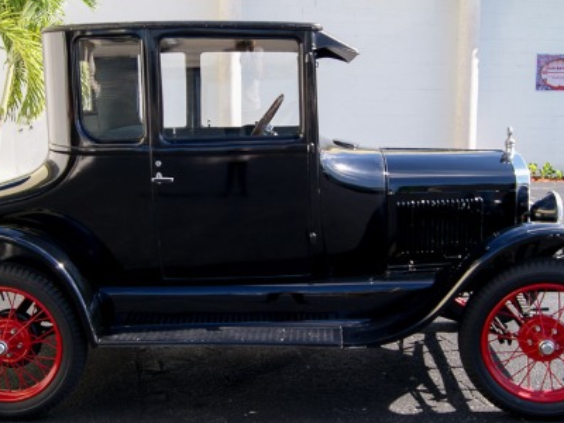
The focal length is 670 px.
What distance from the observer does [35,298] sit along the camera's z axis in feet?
10.5

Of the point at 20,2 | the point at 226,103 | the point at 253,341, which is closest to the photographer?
the point at 253,341

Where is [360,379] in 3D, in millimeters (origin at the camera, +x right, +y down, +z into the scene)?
(436, 950, 3867)

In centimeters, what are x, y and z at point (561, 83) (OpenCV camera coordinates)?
(449, -207, 1108)

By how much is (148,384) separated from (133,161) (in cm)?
130

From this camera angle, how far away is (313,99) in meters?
3.37

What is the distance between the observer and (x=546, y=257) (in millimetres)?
3426

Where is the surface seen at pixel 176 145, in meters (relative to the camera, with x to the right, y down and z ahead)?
(-0.53, -0.33, 3.34)

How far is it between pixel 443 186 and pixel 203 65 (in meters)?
1.45

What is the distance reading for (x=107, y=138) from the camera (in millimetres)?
3361

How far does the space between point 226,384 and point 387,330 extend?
39.4 inches

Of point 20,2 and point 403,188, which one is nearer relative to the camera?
point 403,188

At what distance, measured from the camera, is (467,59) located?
10.4 meters

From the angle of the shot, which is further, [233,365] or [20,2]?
[20,2]

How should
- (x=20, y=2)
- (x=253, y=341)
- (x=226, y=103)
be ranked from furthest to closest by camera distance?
1. (x=20, y=2)
2. (x=226, y=103)
3. (x=253, y=341)

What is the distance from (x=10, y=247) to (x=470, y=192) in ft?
7.94

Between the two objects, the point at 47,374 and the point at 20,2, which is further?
the point at 20,2

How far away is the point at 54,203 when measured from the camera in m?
3.37

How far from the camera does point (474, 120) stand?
1061 centimetres

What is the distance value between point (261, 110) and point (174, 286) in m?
1.07

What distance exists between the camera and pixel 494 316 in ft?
11.0

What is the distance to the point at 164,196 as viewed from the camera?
3367 millimetres

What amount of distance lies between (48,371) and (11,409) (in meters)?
0.34
